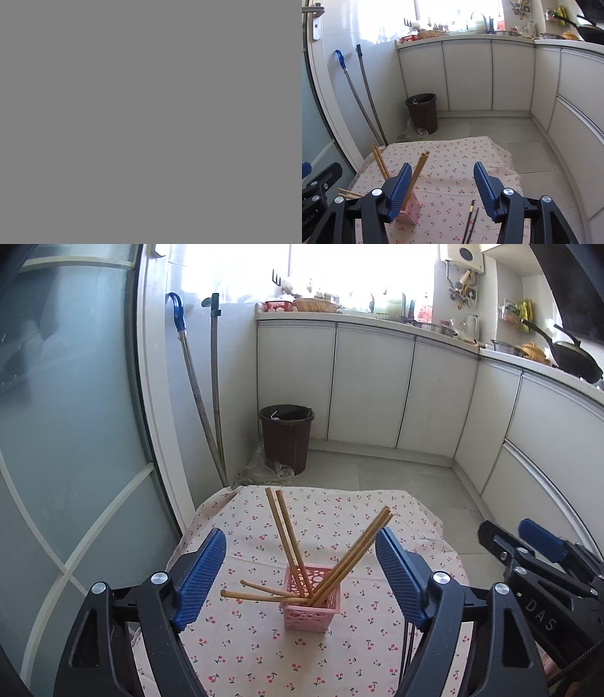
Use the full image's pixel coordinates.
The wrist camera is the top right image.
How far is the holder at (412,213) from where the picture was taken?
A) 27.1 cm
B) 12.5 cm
A)
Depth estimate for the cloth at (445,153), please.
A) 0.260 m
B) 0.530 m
B)
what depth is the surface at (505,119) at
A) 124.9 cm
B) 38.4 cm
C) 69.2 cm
A)
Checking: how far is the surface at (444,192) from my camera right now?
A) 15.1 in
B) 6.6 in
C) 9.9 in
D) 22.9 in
A)
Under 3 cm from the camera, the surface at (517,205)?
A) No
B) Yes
A)
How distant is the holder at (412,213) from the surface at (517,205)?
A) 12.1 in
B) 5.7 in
A)
